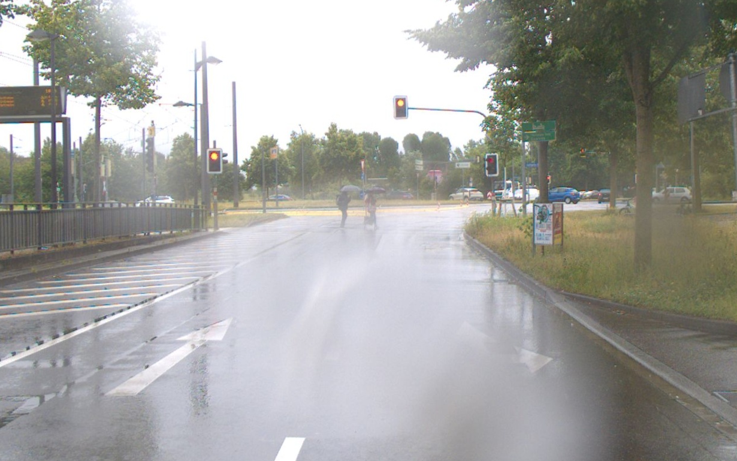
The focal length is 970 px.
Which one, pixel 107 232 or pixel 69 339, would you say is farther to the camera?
pixel 107 232

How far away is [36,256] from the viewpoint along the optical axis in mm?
19518

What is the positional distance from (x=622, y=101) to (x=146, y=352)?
24.5 meters

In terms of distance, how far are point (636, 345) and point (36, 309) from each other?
791 cm

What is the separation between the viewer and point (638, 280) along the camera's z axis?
14361 mm

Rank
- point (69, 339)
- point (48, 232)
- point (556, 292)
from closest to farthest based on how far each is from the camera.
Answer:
point (69, 339) → point (556, 292) → point (48, 232)

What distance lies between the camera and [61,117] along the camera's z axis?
73.3 feet

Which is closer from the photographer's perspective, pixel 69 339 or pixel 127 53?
pixel 69 339

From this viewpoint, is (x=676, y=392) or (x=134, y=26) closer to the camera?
(x=676, y=392)

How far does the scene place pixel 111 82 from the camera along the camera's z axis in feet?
77.9

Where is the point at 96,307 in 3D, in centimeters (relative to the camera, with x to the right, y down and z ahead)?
(-374, 101, 1362)

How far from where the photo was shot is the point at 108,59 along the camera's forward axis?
24045 millimetres

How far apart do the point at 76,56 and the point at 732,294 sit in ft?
55.7

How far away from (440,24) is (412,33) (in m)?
0.79

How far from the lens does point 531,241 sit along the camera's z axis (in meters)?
23.4

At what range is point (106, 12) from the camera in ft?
88.7

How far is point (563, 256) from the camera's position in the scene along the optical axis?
733 inches

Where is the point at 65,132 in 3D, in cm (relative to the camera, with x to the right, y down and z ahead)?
(-682, -210, 2209)

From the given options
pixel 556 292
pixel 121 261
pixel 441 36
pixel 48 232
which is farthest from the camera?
pixel 441 36

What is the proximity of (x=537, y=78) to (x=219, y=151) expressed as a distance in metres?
19.5

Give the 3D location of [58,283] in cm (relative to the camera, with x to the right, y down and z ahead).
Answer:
(-535, 88, 1708)

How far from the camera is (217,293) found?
40.0 metres

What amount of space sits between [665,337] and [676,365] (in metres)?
1.87
